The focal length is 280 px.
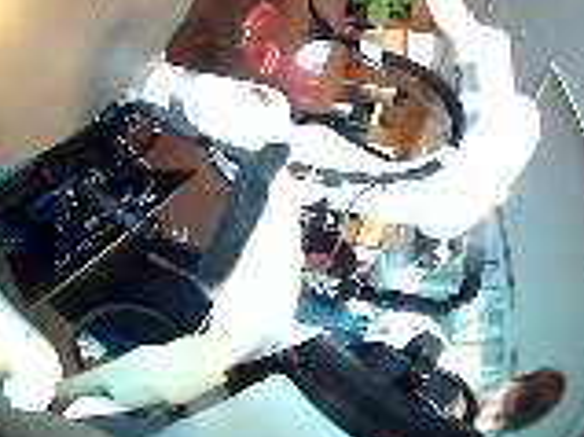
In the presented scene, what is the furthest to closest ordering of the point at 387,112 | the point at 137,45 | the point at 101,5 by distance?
1. the point at 387,112
2. the point at 137,45
3. the point at 101,5

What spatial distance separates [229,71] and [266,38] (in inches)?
22.77

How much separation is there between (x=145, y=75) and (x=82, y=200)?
0.240 metres

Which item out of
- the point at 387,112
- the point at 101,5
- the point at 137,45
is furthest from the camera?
the point at 387,112

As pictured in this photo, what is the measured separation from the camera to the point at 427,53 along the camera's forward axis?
5935 mm

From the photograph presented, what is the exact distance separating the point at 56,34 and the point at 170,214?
191.2 centimetres

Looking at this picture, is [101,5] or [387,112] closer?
[101,5]

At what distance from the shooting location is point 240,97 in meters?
0.395

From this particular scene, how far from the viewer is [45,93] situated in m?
0.271

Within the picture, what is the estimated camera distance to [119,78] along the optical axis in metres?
0.360

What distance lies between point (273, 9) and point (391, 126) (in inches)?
256.37

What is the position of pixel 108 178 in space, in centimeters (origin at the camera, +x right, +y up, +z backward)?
(-28.1, 2.9, -41.4)

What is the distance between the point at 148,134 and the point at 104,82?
209 millimetres

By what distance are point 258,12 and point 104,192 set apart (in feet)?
4.534

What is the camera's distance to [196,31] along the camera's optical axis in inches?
54.02

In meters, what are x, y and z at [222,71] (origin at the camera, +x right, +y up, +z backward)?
(-0.532, 1.011, -1.838)

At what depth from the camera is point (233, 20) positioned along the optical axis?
1.636 meters

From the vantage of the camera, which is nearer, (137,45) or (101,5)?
(101,5)

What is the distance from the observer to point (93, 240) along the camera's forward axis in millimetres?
407

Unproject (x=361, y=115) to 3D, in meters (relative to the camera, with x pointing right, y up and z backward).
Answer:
(1.936, 2.642, -7.347)

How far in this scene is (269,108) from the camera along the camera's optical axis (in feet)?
1.308

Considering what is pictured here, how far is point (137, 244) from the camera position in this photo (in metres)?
0.790
